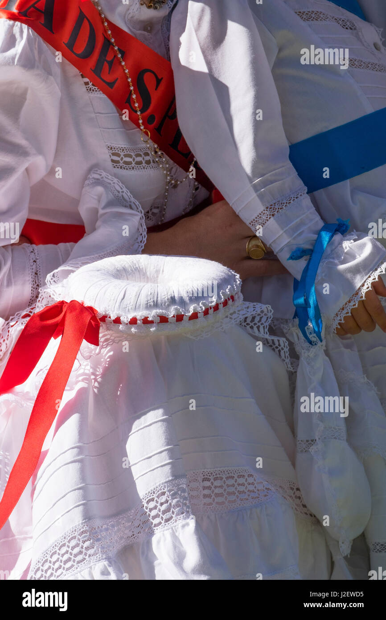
i need the depth for the blue satin ribbon at pixel (308, 280)
Reply in plain English.
Answer: The range from the camera to the blue satin ribbon at pixel (308, 280) is 1.2 m.
